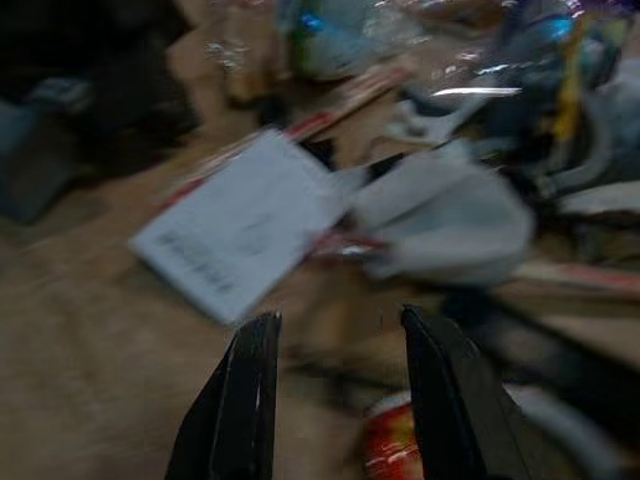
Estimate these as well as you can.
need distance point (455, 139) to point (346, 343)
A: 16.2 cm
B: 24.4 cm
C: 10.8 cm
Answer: A
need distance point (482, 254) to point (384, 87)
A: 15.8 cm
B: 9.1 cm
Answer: A
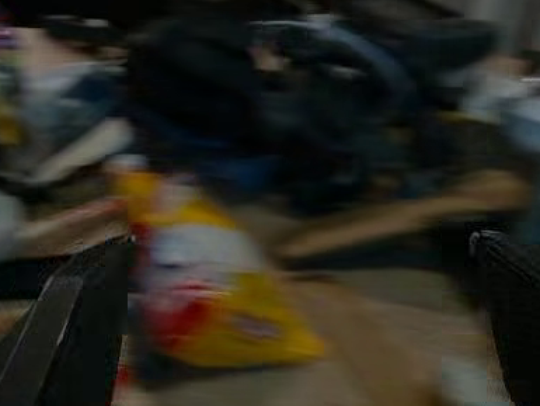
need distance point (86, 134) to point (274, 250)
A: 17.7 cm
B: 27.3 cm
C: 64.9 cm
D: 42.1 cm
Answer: A
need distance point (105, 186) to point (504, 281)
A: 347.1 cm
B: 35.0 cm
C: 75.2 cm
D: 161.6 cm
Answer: B
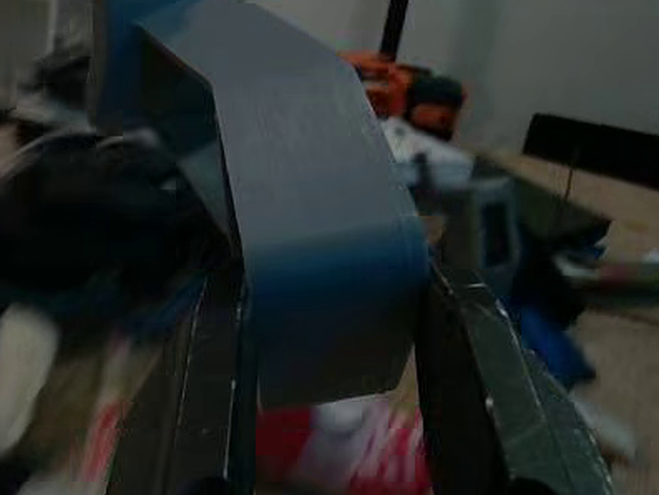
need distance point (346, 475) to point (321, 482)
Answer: 1.1 cm.
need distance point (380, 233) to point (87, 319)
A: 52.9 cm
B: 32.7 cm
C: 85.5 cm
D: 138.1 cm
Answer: B
